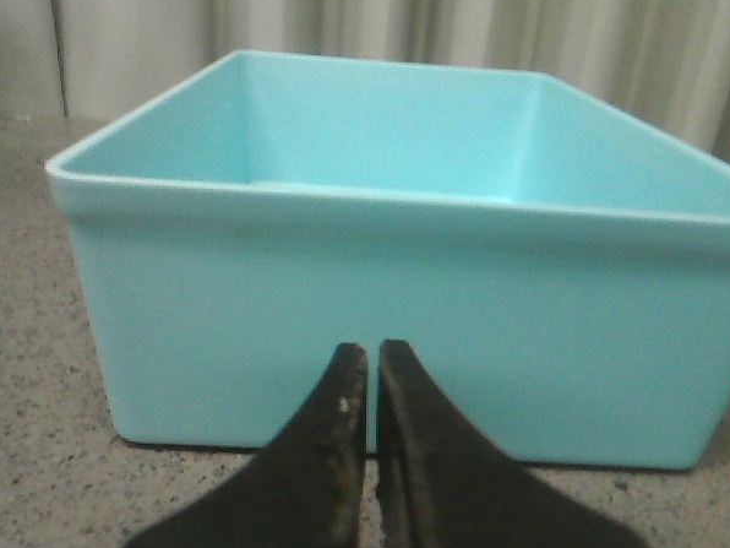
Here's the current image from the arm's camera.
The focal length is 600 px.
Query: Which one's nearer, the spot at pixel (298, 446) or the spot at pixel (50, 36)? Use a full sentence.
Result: The spot at pixel (298, 446) and the spot at pixel (50, 36) differ in depth, and the closer of them is the spot at pixel (298, 446).
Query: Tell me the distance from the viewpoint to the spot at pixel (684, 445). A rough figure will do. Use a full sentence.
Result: The picture puts the spot at pixel (684, 445) at a depth of 23 cm.
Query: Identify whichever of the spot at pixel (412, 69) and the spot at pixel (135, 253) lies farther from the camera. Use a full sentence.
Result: Between the spot at pixel (412, 69) and the spot at pixel (135, 253), the more distant from the lens is the spot at pixel (412, 69).
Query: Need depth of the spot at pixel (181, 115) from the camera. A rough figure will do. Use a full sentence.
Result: The camera depth at the spot at pixel (181, 115) is 31 cm.
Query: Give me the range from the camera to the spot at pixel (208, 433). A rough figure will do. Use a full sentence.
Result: Relative to the camera, the spot at pixel (208, 433) sits at a depth of 22 cm.
